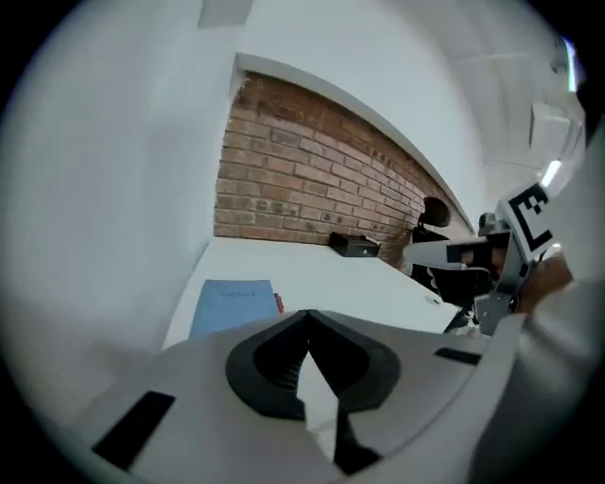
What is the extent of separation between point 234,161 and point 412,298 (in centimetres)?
80.6

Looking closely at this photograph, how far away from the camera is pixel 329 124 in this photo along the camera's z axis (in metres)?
0.549

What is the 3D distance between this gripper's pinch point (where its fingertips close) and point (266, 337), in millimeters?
53

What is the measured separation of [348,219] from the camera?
2.492 ft

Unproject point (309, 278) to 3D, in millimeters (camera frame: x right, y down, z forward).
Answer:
(14, 113, 408)

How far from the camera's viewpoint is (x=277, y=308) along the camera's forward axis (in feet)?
0.829

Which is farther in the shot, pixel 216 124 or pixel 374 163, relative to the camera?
pixel 374 163

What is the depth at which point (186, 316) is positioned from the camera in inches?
7.32

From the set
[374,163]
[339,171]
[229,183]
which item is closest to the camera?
[229,183]

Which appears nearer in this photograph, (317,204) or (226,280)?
(226,280)

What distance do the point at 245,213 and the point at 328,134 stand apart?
0.514m

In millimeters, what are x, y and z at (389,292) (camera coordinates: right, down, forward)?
(279, 174, 412)

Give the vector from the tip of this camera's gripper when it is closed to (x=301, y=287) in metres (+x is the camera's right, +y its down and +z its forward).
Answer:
(-0.017, 0.071, 0.247)

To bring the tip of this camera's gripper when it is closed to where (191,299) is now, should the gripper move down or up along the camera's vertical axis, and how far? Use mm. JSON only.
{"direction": "down", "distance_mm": 62}

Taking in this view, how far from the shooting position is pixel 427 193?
3.320 feet

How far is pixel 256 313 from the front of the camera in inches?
9.09

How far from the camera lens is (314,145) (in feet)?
1.847

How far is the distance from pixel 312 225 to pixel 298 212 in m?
0.099

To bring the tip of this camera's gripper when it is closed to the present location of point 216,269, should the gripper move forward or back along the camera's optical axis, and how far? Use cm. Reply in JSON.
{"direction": "forward", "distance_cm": 22.6}

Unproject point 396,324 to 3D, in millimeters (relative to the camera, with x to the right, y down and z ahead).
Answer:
(218, 203, 276)

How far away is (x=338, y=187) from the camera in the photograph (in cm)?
67.6

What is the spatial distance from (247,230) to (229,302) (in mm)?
389

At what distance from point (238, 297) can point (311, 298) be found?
16.4cm

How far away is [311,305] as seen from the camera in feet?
0.985

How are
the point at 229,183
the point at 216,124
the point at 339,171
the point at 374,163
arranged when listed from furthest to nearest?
the point at 374,163
the point at 339,171
the point at 229,183
the point at 216,124

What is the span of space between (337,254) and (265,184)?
1.438 feet

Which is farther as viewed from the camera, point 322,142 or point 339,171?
point 339,171
